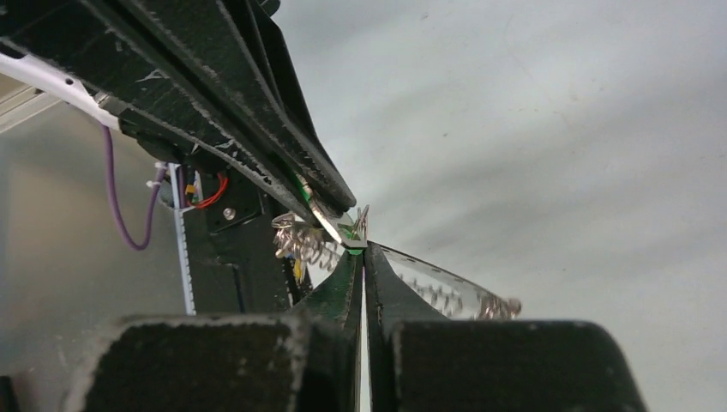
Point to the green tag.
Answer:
[349, 233]

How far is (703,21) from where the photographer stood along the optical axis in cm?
36.9

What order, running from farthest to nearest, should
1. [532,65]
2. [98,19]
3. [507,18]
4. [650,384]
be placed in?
[507,18] → [532,65] → [650,384] → [98,19]

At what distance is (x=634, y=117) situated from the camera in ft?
1.176

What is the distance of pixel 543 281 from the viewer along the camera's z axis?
13.24 inches

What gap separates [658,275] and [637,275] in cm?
1.6

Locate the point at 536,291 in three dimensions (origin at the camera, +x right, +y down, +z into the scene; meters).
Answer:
(0.155, 0.076, 0.336)

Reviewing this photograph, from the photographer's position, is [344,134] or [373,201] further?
[344,134]

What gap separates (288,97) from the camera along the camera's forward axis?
13.4cm

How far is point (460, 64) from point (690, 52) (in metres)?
0.222

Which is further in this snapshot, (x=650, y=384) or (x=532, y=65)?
(x=532, y=65)

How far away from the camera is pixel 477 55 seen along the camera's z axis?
0.428m

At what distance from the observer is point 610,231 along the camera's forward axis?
33.4 centimetres

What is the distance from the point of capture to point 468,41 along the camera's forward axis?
1.434 feet

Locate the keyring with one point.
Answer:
(446, 290)

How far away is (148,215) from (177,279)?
4.09 inches

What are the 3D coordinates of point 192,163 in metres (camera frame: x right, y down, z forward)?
(-0.203, -0.051, 0.429)

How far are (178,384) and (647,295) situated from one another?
15.11 inches

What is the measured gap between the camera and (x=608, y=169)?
0.351 m
